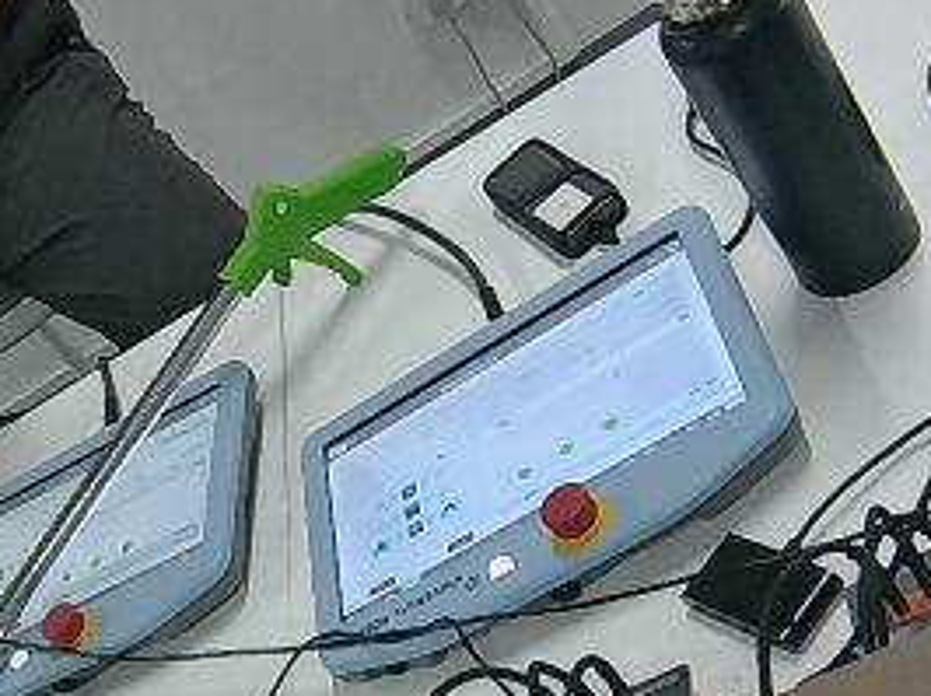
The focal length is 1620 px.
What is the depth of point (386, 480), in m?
0.98
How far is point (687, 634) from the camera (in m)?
0.81
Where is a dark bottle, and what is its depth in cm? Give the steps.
Location: (750, 57)
Endpoints: (712, 129), (836, 63)
Apparent size = √((836 − 712)² + (129 − 63)²) = 140 px
Physical size ≈ 6.7 cm
Distance = focal length × physical size / apparent size = 1620 × 6.7 / 140 = 77.5 cm
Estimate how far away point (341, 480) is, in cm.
101.1
